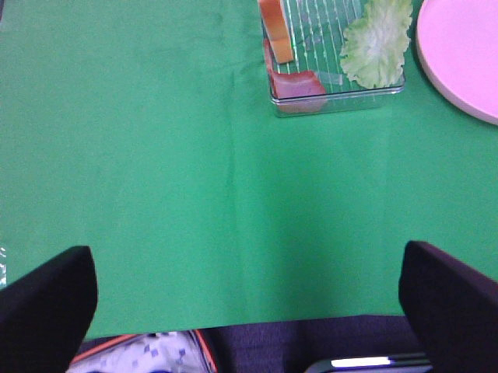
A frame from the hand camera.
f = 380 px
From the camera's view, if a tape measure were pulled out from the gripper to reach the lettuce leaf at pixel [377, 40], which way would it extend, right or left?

right

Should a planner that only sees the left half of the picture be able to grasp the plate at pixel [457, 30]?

no

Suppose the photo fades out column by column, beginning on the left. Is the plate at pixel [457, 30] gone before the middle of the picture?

no

